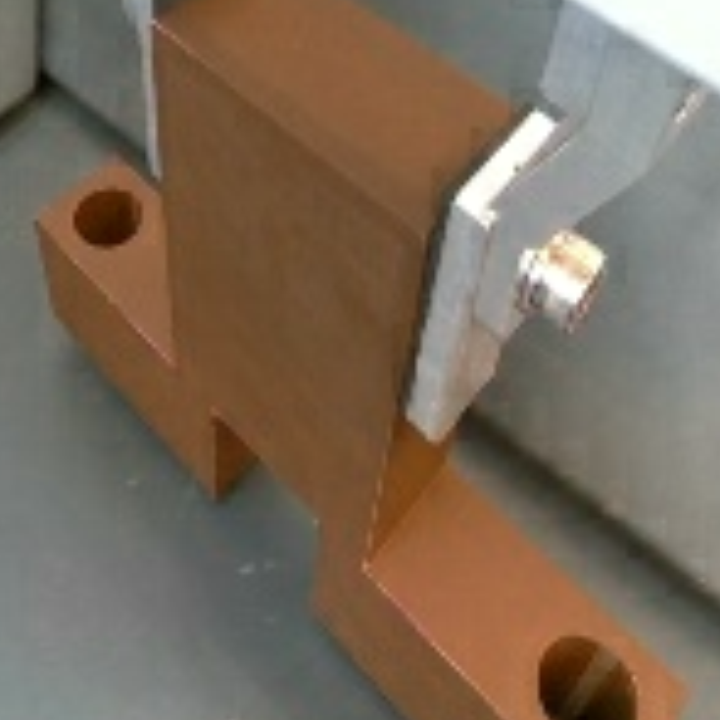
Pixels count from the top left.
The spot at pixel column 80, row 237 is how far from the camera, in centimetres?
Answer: It's roughly 23.4 centimetres from the lens.
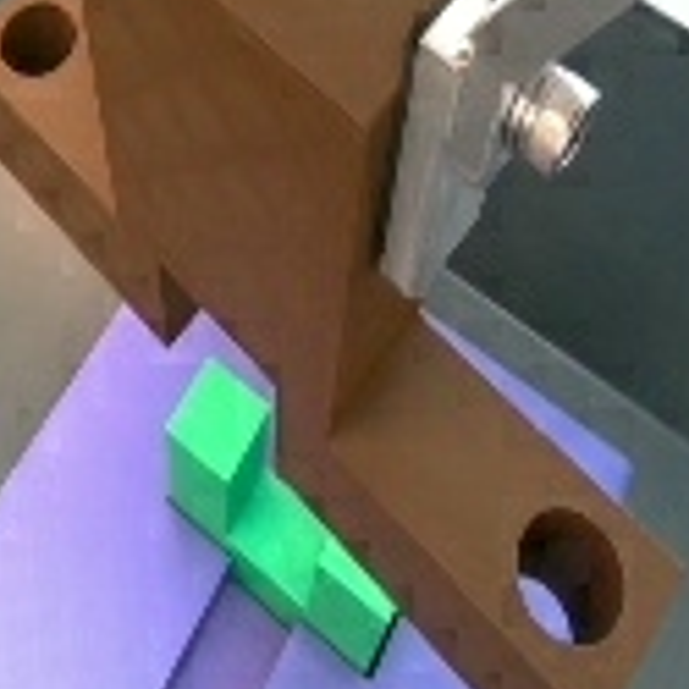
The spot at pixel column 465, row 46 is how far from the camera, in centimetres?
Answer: It's roughly 10.6 centimetres from the lens.
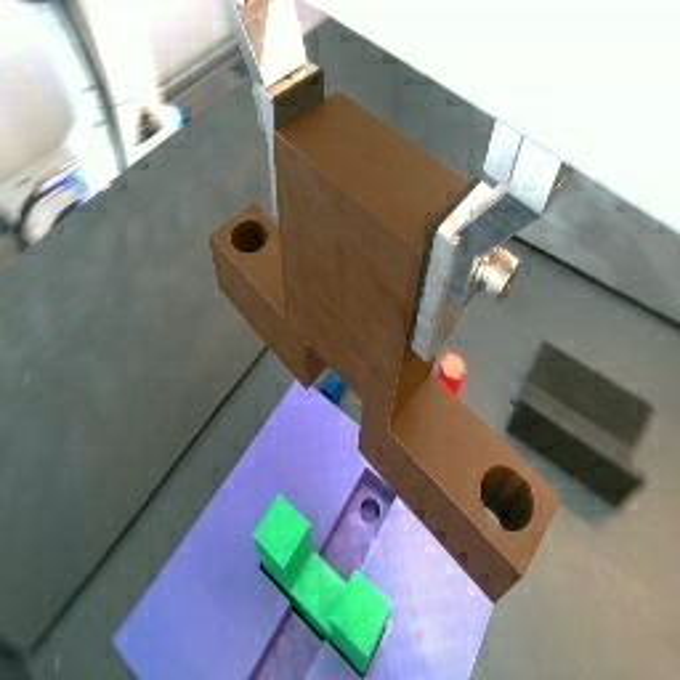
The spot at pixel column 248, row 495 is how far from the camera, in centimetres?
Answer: It's roughly 37.0 centimetres from the lens.
